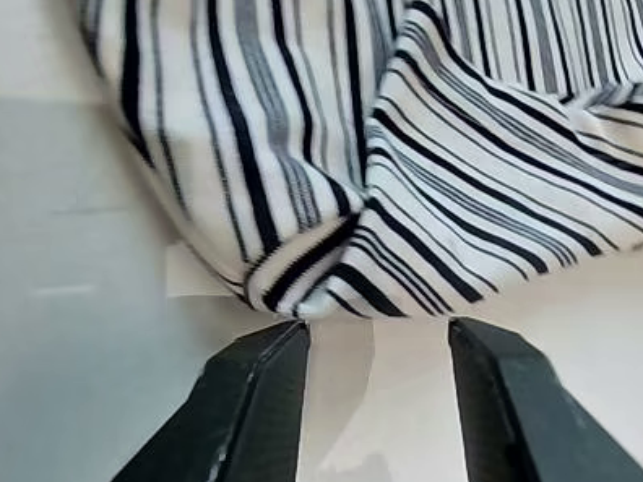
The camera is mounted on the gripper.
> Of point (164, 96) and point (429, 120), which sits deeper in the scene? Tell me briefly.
Of point (164, 96) and point (429, 120), the more remote from the camera is point (429, 120).
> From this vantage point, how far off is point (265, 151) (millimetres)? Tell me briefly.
Point (265, 151) has a depth from the camera of 118 millimetres.
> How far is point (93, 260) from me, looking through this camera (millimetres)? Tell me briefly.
The camera is separated from point (93, 260) by 112 millimetres.
